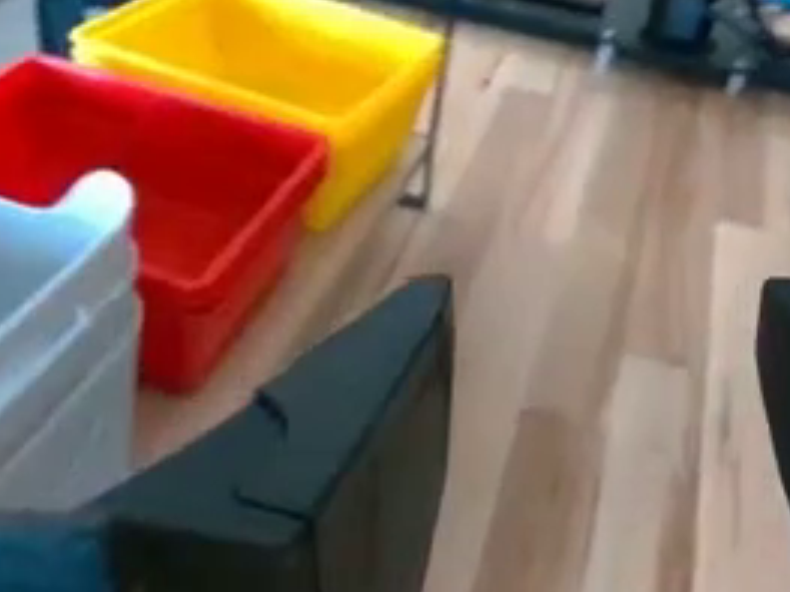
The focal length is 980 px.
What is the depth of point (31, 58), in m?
0.45
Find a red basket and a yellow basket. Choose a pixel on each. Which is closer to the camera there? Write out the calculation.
Red basket: at (223, 172), depth ≈ 46.3 cm
Yellow basket: at (238, 40), depth ≈ 55.7 cm
Compare the depths: 46.3 < 55.7
Closer: red basket
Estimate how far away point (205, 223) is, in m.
0.48
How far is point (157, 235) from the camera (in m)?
0.48
